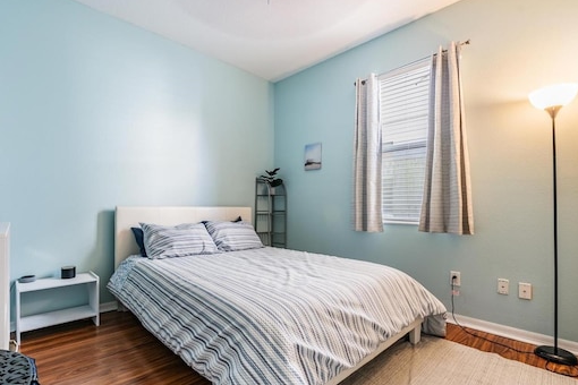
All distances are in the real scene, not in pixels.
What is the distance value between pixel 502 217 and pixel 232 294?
2150 mm

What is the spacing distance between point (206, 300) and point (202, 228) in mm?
1416

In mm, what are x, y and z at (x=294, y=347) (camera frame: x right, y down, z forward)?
(18, 643, 1181)

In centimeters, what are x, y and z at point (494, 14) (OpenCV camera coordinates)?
(159, -138, 247)

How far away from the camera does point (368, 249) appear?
10.0 feet

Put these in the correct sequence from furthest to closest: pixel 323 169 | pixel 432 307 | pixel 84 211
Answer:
1. pixel 323 169
2. pixel 84 211
3. pixel 432 307

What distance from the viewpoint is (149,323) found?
1.86m

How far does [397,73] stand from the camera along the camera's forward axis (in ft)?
9.66

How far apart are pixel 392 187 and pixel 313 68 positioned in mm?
1805

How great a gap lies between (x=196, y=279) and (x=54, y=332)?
1381 millimetres

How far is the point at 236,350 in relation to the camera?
1.24 m

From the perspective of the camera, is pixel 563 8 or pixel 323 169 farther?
pixel 323 169

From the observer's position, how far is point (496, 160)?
2.42 meters

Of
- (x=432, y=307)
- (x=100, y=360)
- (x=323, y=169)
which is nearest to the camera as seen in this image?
(x=100, y=360)

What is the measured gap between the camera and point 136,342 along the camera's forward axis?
2.01m

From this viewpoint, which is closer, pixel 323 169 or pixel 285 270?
pixel 285 270

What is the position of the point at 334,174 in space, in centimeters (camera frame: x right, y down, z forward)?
(51, -19, 341)

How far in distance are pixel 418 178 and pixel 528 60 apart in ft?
3.66

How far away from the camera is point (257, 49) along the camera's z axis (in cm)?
333

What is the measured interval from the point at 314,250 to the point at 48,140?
2.82m

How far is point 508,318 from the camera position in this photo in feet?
7.53

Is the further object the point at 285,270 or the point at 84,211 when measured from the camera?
the point at 84,211

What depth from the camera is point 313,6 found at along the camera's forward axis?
262cm
